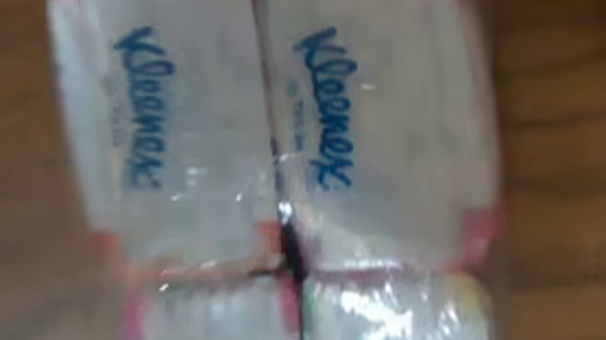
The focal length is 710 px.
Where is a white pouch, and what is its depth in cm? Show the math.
Pixel: (373, 49)
Opposite edges: (273, 107), (487, 80)
Span in pixels = sqrt((487 - 273)**2 + (107 - 80)**2) = 216 px
Actual span ~ 3.1 cm
Distance from the camera = focal length * actual span / span in pixels = 710 * 3.1 / 216 = 10.2 cm
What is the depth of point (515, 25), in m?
0.161
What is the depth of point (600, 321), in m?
0.175
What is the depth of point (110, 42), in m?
0.103
